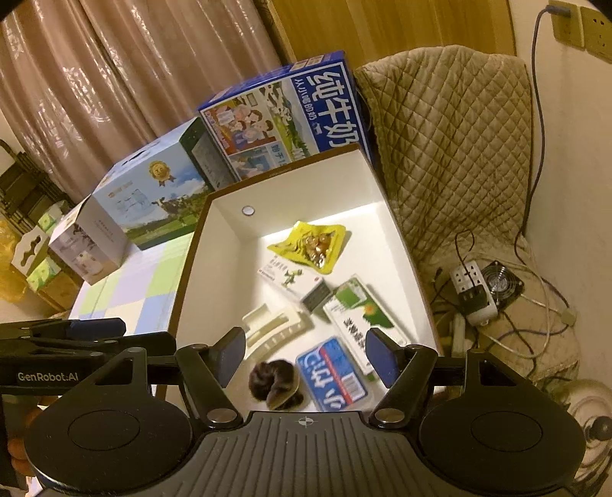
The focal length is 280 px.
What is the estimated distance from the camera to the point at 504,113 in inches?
17.29

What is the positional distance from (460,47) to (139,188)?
27.89 inches

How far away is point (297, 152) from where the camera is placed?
0.508m

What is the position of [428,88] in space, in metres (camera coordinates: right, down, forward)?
(0.237, -0.340, 0.437)

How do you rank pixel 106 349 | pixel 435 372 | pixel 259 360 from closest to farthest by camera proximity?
1. pixel 435 372
2. pixel 106 349
3. pixel 259 360

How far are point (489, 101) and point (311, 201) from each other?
0.444 metres

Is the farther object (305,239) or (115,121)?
(115,121)

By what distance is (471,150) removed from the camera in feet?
1.700

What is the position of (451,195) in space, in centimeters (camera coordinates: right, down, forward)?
(33.9, -16.3, 59.3)

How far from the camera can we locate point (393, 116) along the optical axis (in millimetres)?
479

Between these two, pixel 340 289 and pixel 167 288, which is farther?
pixel 167 288

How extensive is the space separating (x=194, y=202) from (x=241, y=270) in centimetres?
19.8

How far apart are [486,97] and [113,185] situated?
2.626 ft

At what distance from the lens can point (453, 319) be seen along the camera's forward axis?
574 millimetres

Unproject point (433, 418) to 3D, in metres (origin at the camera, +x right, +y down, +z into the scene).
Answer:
(0.029, 0.035, 0.054)

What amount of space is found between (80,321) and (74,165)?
1.864 meters

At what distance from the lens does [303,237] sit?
0.438m

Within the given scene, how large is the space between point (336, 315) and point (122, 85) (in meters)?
1.533

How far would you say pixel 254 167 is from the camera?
0.547 m

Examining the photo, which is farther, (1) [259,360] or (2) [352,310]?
(1) [259,360]

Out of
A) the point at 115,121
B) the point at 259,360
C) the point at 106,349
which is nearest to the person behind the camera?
the point at 106,349

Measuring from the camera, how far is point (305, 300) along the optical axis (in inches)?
12.37

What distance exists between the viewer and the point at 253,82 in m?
0.425
